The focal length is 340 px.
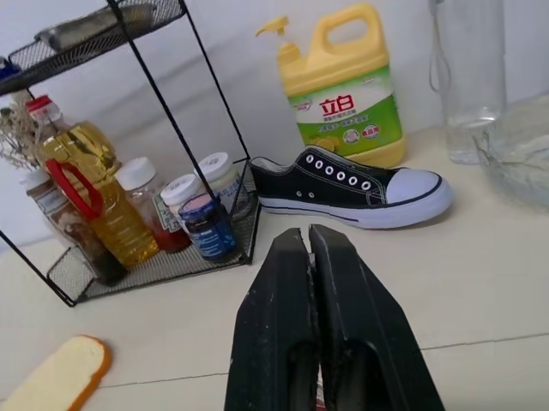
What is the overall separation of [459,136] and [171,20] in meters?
0.385

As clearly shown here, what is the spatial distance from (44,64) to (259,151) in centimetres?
33.8

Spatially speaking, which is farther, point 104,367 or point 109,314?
point 109,314

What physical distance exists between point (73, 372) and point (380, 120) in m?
0.487

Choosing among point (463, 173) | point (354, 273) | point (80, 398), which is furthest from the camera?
point (463, 173)

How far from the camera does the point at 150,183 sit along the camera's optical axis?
19.01 inches

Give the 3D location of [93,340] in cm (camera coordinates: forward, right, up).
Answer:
(40.5, -21.4, -16.3)

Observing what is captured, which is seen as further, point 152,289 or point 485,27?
point 152,289

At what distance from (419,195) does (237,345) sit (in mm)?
345

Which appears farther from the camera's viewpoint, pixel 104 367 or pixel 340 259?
pixel 104 367

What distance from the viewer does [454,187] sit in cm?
41.5

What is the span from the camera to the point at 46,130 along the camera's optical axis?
45.7 centimetres

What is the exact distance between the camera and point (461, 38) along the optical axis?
1.191ft

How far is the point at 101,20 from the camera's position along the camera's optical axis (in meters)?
0.346

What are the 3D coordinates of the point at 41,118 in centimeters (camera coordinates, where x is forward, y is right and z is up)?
(45.7, -31.2, 12.0)

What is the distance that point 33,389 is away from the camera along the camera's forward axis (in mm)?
375

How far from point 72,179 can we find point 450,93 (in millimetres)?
509

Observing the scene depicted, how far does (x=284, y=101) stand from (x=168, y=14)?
0.225 metres

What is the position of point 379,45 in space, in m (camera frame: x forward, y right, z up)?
(0.421, 0.137, 0.201)

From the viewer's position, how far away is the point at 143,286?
0.485 m

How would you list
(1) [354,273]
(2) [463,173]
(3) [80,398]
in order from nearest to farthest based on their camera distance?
1. (1) [354,273]
2. (3) [80,398]
3. (2) [463,173]

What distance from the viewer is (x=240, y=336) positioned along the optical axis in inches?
2.52

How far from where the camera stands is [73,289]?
551mm
